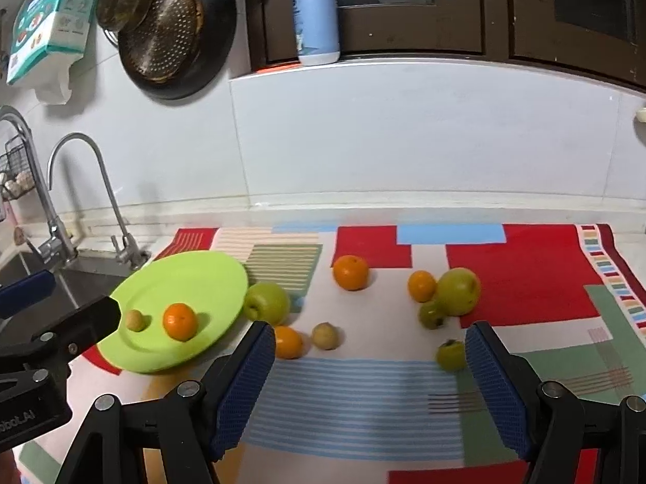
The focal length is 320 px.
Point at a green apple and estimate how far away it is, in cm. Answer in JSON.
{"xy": [266, 303], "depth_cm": 29.7}
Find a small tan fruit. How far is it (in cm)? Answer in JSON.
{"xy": [136, 320], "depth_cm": 29.1}
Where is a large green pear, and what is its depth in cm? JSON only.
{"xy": [457, 291], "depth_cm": 30.2}
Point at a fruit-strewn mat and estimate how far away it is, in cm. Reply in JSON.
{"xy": [521, 275], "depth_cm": 36.7}
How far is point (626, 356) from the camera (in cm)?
23.7
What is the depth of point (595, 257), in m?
0.383
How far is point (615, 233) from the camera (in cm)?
43.2
